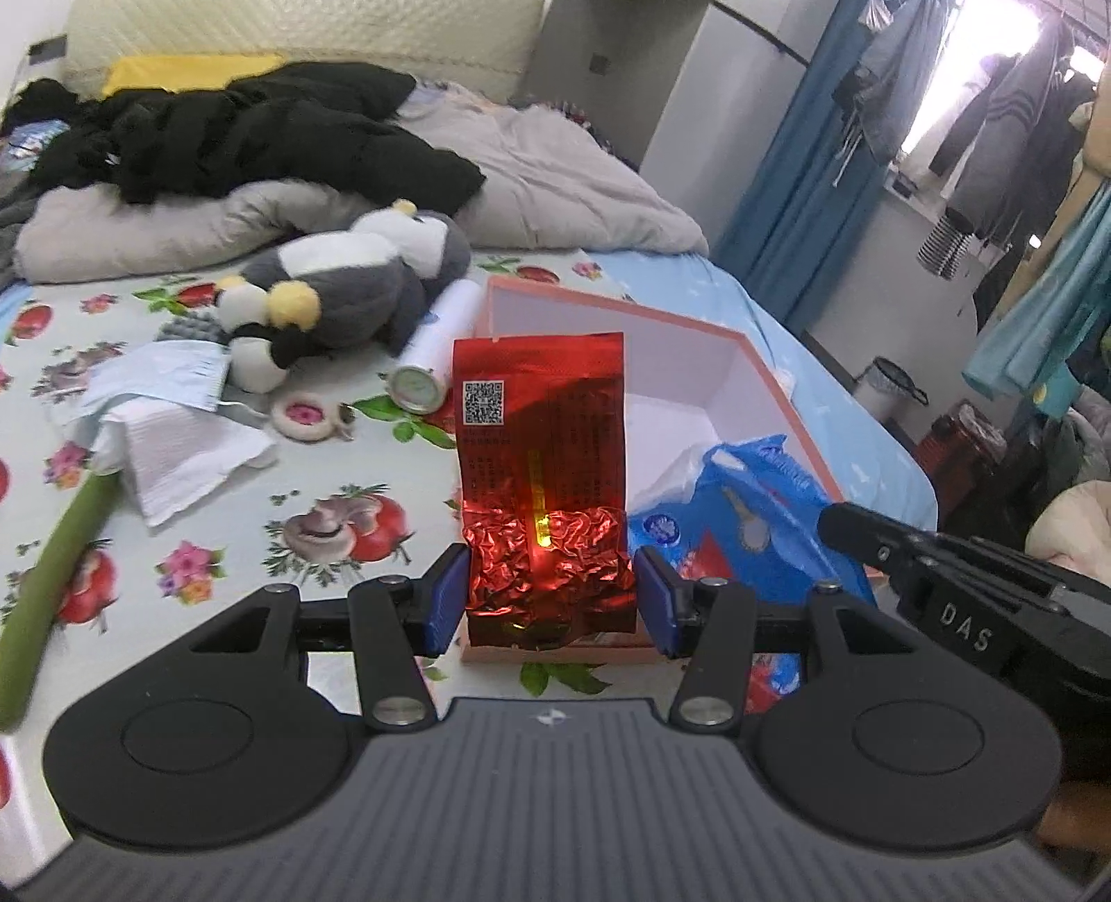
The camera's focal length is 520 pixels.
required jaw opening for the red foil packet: 4.9 centimeters.
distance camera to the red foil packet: 15.2 centimeters.
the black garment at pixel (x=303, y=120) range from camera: 55.4 centimeters.
